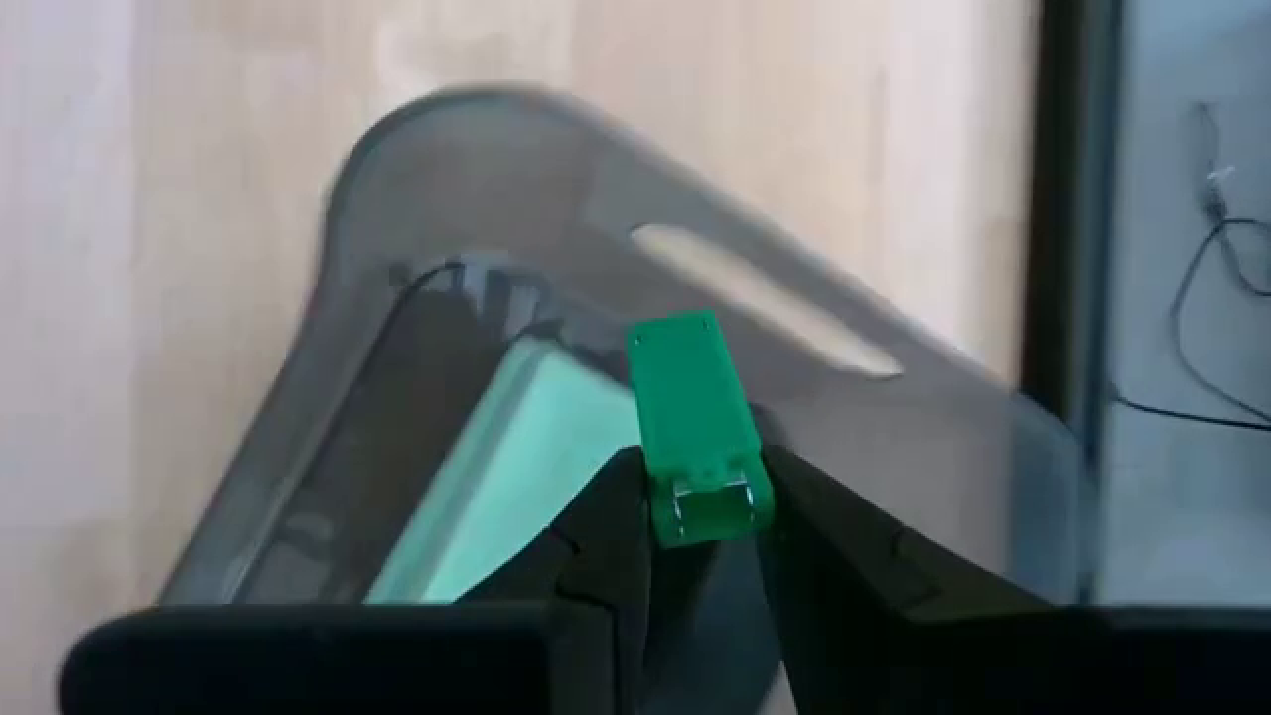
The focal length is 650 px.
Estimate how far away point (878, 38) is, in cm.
19.8
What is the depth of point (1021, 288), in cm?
22.1
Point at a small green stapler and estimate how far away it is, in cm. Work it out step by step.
Position in the image: (694, 418)
Opposite edges: (640, 437), (751, 418)
Apparent size = √((751 − 640)² + (437 − 418)²) = 113 px
Physical size ≈ 1.7 cm
Distance = focal length × physical size / apparent size = 650 × 1.7 / 113 = 9.8 cm
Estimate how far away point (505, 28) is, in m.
0.161
